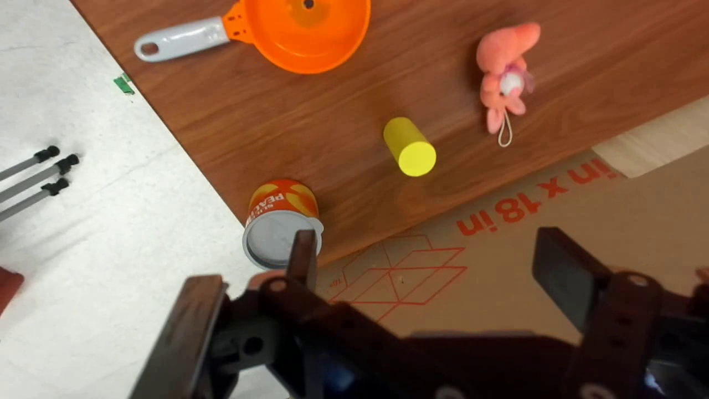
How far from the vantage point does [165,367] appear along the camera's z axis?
8.3cm

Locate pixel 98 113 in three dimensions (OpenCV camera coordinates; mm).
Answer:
(-685, -232, 1085)

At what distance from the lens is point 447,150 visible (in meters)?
0.38

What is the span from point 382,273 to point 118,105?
3.249 feet

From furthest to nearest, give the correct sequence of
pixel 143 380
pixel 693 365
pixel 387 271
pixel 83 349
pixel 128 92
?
pixel 83 349
pixel 128 92
pixel 387 271
pixel 693 365
pixel 143 380

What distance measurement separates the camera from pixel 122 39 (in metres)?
0.31

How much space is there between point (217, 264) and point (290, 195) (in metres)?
1.10

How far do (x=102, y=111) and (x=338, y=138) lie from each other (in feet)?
3.26

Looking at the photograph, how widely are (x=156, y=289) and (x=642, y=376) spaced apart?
5.015 ft

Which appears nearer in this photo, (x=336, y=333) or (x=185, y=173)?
(x=336, y=333)

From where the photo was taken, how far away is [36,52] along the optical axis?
3.274 feet

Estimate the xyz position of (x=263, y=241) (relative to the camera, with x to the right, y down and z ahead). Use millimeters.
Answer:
(-80, 36, 354)

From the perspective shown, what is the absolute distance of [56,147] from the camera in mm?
1114

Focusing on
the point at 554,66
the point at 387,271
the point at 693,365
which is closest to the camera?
the point at 693,365

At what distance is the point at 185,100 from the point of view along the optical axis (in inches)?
13.01

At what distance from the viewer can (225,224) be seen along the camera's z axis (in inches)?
50.58

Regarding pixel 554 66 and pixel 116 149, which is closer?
pixel 554 66

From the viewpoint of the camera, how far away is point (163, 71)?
0.32 meters

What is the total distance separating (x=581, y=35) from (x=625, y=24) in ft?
0.12

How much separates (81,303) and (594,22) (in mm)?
1617

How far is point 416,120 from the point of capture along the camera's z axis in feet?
1.20

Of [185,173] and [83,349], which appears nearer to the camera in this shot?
[185,173]

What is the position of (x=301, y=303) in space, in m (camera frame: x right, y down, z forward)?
(-0.014, 0.027, 0.106)
